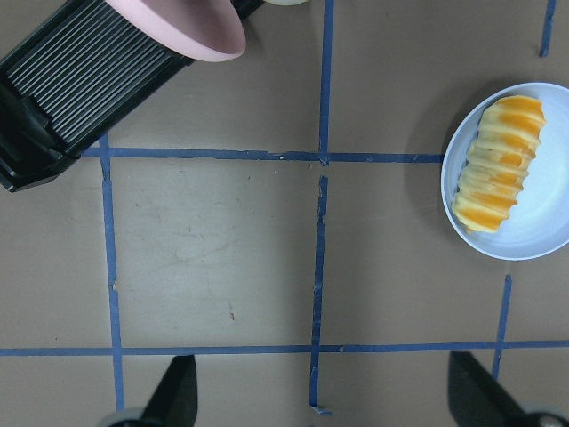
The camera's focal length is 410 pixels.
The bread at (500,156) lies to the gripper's right.
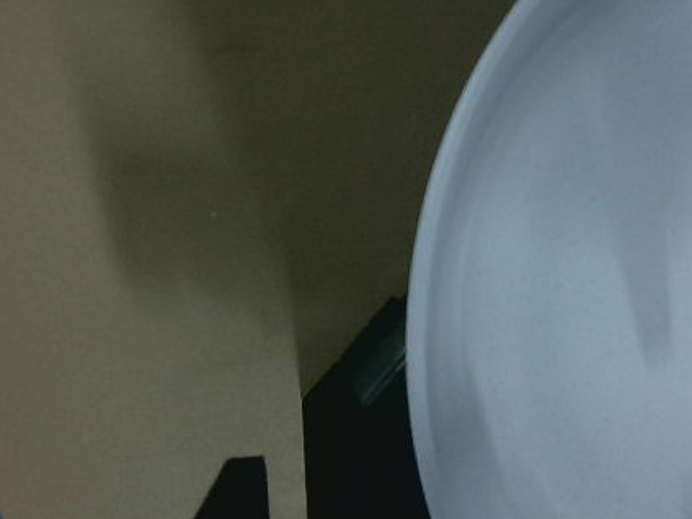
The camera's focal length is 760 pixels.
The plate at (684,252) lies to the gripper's right.
